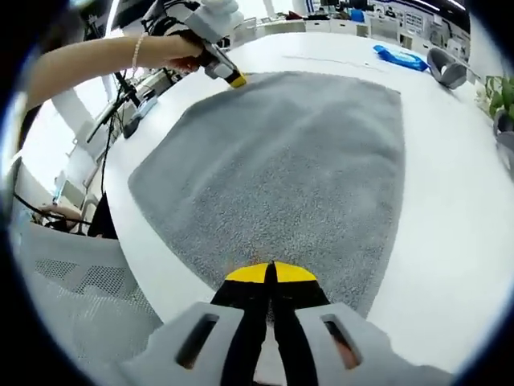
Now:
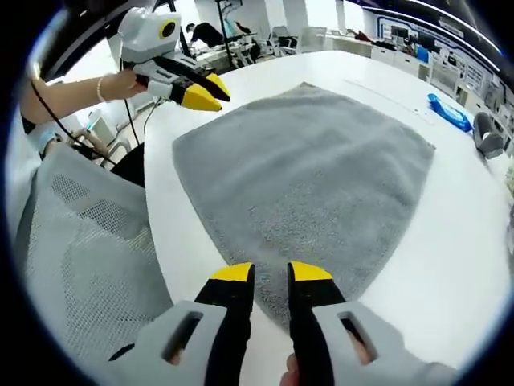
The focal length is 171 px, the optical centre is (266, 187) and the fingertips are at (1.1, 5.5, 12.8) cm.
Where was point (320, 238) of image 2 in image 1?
[311, 231]
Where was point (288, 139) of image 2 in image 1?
[242, 132]
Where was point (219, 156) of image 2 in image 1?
[174, 176]
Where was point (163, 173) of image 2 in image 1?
[129, 215]
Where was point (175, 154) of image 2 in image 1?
[133, 191]
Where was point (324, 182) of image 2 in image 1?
[293, 166]
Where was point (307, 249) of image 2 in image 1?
[299, 249]
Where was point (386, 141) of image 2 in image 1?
[348, 100]
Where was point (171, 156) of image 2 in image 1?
[130, 194]
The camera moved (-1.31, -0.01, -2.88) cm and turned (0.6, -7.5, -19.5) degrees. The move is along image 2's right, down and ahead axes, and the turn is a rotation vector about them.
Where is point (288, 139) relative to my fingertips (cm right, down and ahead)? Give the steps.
Match in image 1: (242, 132)
Lens distortion: small
Without the rotation = (242, 132) rotated by (-0.6, 7.5, 19.5) degrees = (283, 133)
Shift in y = 133 - 139 = -6 px, too small to triangulate
Depth by eye ≈ 24.1 cm
Right of the camera ≈ 3.3 cm
Down from the camera ≈ -7.0 cm
Offset = (right, down, depth) - fingertips = (3.3, -7.0, 24.1) - (1.1, 5.5, 12.8) = (2.2, -12.5, 11.3) cm
Would the fingertips close on that exact spot? no
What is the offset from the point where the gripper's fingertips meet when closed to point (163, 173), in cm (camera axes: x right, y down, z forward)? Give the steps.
Match in image 1: (129, 215)
Lens distortion: too large to triangulate
Depth by eye ≈ 25.2 cm
Right of the camera ≈ -17.6 cm
Down from the camera ≈ -2.4 cm
Offset = (right, down, depth) - fingertips = (-17.6, -2.4, 25.2) - (1.1, 5.5, 12.8) = (-18.7, -7.9, 12.4) cm
Would the fingertips close on that exact spot? no
